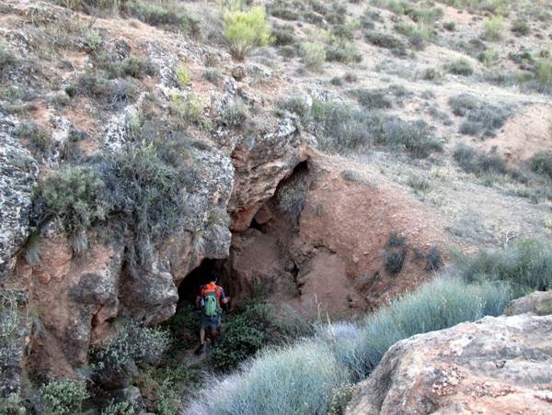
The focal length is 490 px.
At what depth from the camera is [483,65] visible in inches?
799

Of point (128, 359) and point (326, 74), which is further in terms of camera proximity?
point (326, 74)

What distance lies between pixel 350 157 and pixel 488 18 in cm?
1807

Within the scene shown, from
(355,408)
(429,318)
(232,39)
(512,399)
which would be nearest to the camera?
(512,399)

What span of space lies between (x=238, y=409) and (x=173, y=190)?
3205 millimetres

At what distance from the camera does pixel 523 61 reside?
68.6ft

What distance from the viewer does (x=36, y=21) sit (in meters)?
7.75

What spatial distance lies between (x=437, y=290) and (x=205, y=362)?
13.0 feet

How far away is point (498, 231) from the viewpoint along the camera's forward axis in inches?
353

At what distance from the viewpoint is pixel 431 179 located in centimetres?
1109

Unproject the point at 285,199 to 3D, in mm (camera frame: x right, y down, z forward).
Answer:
(196, -159, 9891)

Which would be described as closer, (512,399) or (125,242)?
(512,399)

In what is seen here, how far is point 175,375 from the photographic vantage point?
23.6 ft

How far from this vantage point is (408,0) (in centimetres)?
2616

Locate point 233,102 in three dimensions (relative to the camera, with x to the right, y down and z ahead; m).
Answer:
(-0.75, -1.84, 8.51)

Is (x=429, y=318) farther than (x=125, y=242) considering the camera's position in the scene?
No

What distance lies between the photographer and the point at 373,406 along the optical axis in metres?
3.50

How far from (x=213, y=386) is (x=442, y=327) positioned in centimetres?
271

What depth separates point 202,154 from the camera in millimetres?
7488

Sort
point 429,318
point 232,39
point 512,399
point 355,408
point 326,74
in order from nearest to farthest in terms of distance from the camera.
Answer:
point 512,399, point 355,408, point 429,318, point 232,39, point 326,74

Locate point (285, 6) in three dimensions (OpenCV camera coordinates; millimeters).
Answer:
(393, -8171, 19828)

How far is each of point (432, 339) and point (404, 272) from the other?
4794mm

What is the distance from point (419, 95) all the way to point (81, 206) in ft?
40.9
